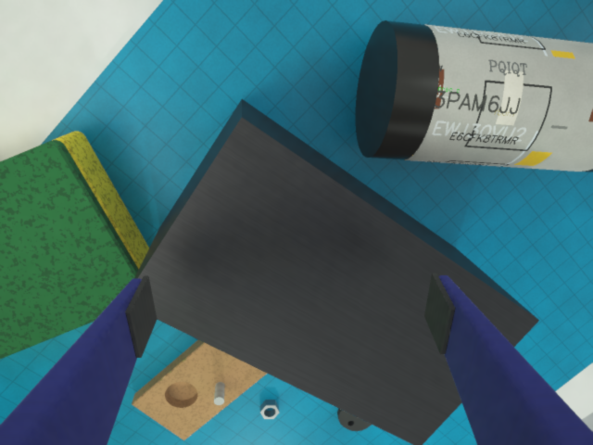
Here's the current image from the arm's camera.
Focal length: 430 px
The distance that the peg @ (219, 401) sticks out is 1.1 cm.
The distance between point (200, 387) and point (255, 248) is 12.7 cm.
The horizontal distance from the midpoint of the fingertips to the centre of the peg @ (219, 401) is 10.5 cm.
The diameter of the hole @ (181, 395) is 1.7 cm.
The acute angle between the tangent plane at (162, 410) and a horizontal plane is 0°.
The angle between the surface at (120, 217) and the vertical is 0°.
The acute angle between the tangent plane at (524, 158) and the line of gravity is 39°.
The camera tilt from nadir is 21°.
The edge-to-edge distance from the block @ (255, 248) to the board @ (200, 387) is 2.1 cm.
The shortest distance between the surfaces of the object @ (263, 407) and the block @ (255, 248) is 5.9 cm.
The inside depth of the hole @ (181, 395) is 0.6 cm.
